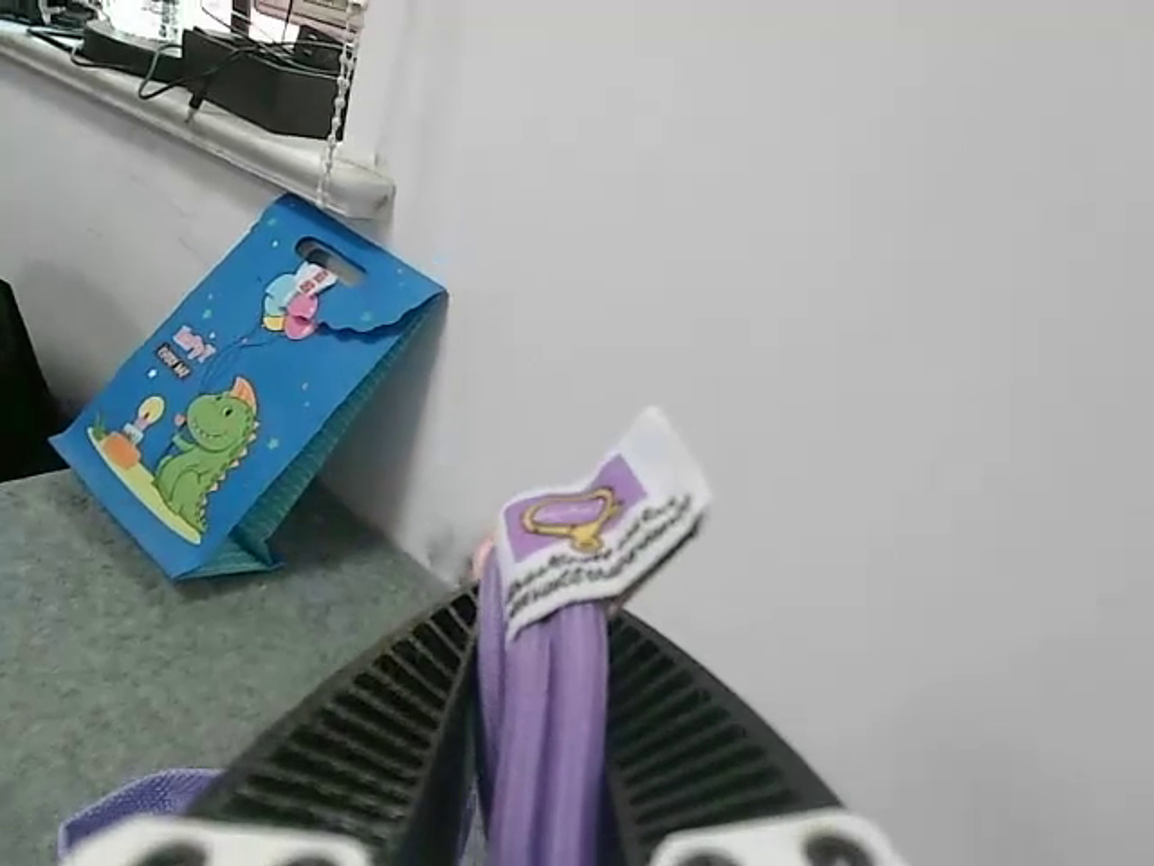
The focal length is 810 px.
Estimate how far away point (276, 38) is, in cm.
70.5
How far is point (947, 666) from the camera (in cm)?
41.3
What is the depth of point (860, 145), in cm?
40.5
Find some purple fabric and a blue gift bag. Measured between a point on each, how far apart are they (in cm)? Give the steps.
Purple fabric: at (531, 717), depth ≈ 8.9 cm
Blue gift bag: at (222, 415), depth ≈ 57.7 cm
Difference in the image plane ≈ 25.9 cm
Depth difference = 57.7 - 8.9 = 48.8 cm
Total distance = sqrt(difference in the image plane^2 + depth difference^2) = sqrt(25.9^2 + 48.8^2) = 55.2 cm
